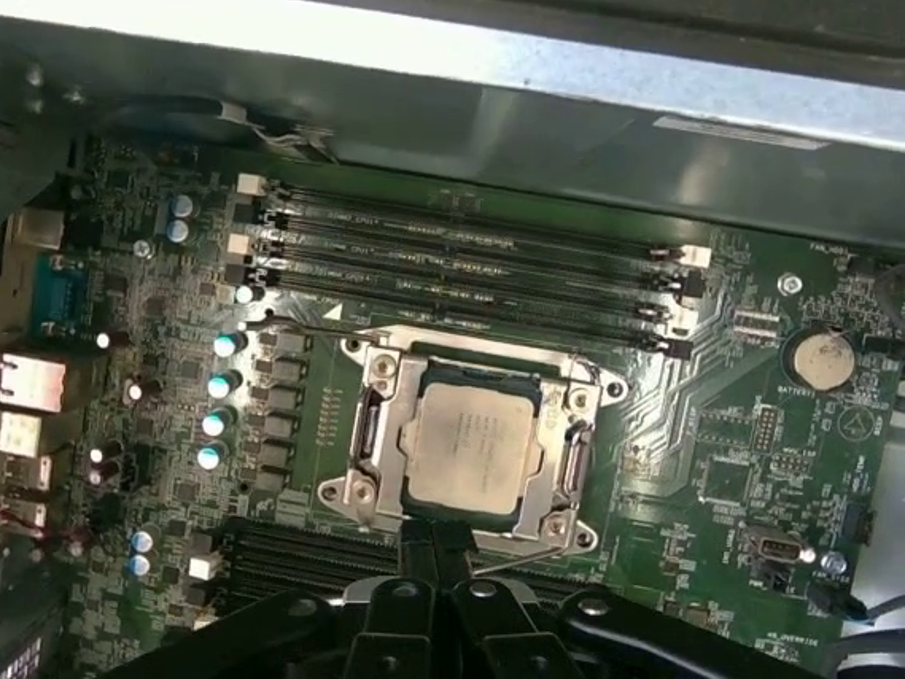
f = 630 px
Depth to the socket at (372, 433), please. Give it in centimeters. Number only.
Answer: 22.7
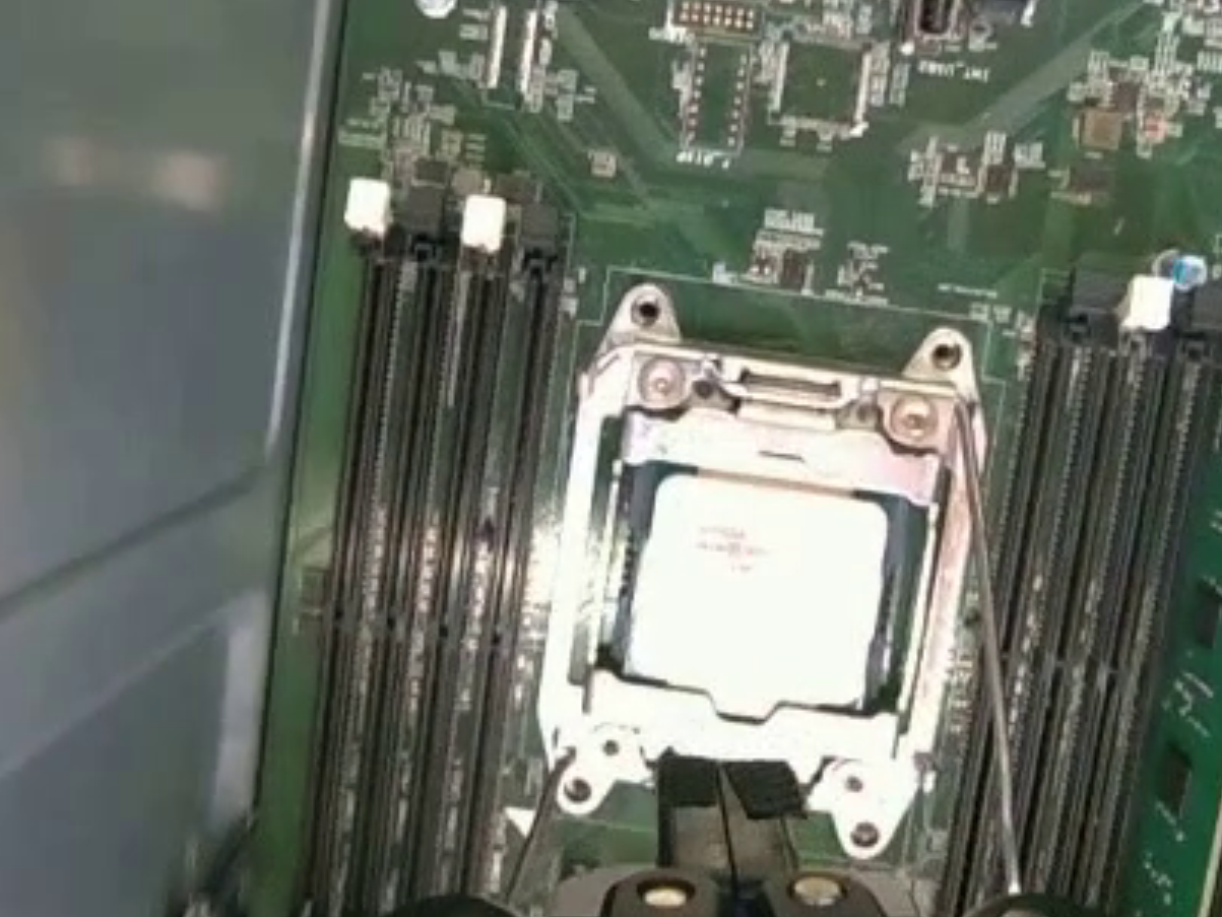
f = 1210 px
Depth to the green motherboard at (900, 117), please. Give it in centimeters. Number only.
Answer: 22.2
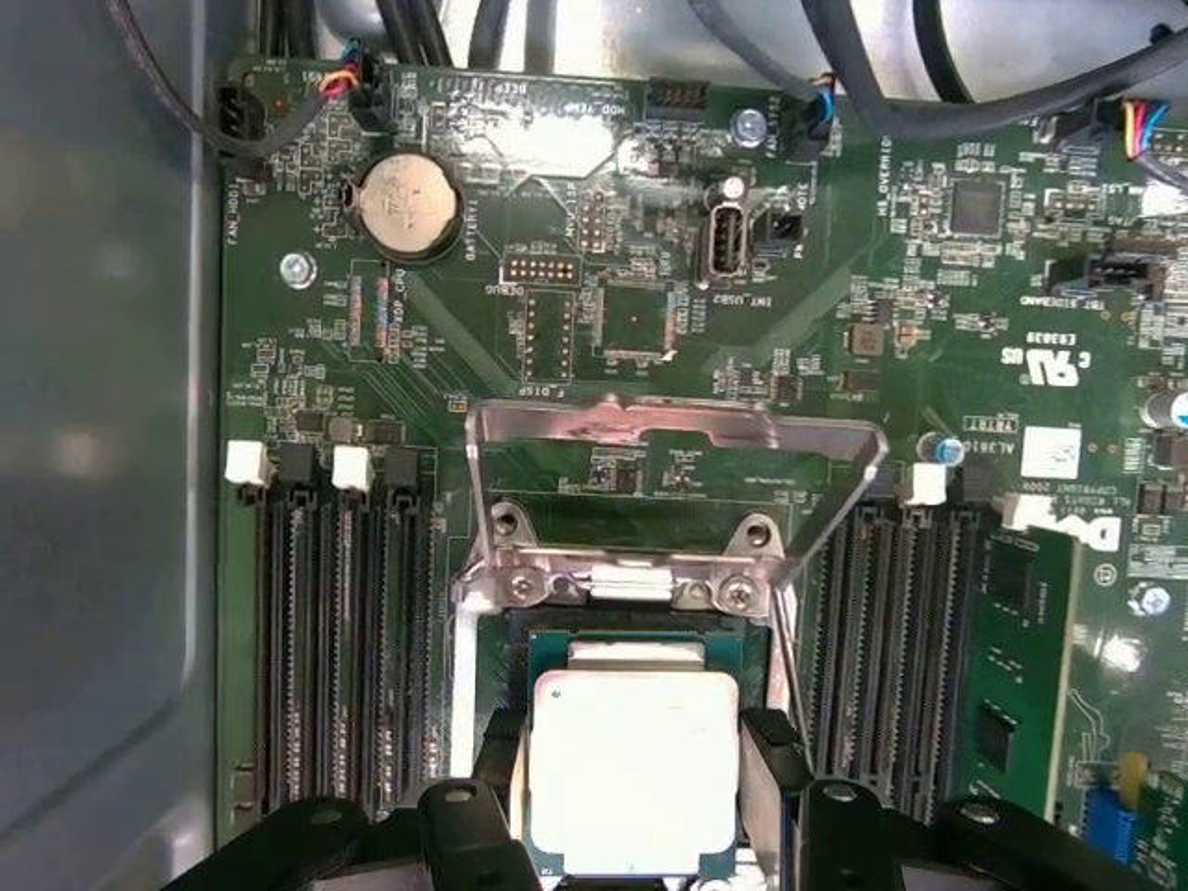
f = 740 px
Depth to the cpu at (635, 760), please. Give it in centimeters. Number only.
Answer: 15.0
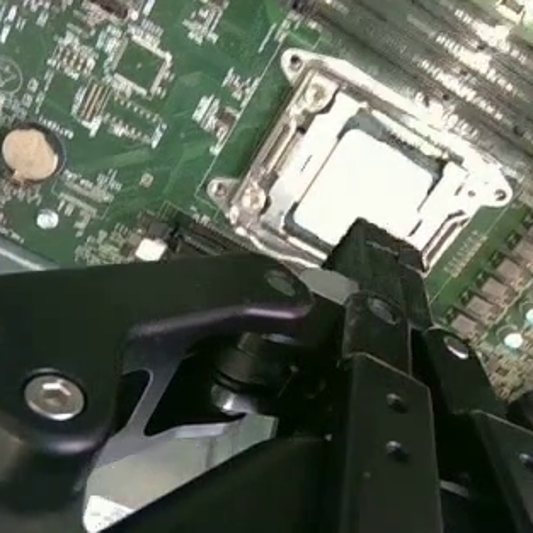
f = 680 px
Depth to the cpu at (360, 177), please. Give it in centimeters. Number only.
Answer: 25.5
